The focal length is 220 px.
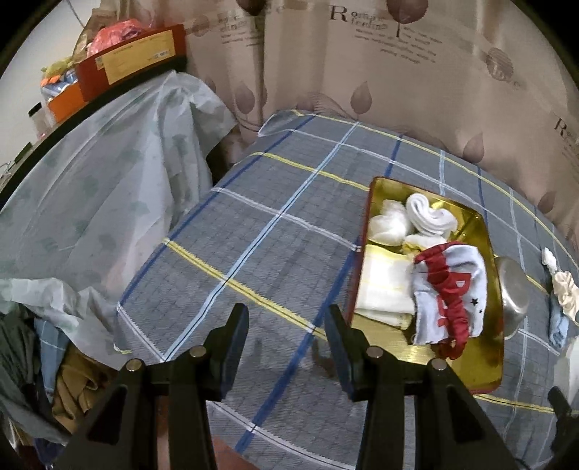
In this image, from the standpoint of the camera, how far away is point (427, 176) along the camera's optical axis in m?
0.33

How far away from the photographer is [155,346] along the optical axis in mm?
185

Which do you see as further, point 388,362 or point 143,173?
point 143,173

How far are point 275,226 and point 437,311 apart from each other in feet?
0.68

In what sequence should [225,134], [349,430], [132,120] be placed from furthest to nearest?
[225,134], [132,120], [349,430]

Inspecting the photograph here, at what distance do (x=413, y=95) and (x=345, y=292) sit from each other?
17.48 inches

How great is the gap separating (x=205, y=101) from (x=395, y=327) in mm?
766

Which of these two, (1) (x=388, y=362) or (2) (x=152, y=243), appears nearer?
(1) (x=388, y=362)

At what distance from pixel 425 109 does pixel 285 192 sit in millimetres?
378

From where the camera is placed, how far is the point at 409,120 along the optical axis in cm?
38.3

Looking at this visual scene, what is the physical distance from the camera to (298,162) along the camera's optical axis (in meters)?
0.35

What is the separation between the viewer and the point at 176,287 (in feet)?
0.74

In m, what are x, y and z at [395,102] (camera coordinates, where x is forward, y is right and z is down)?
(0.368, 0.244, -0.327)

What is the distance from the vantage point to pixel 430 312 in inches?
6.75

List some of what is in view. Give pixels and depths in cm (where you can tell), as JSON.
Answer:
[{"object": "leaf-print curtain", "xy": [398, 72]}, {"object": "folded pale towel", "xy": [384, 286], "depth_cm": 19.9}]

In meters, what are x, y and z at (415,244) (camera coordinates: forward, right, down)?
(0.213, 0.142, -0.005)

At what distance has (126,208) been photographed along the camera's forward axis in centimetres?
53.0

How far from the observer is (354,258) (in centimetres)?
24.5
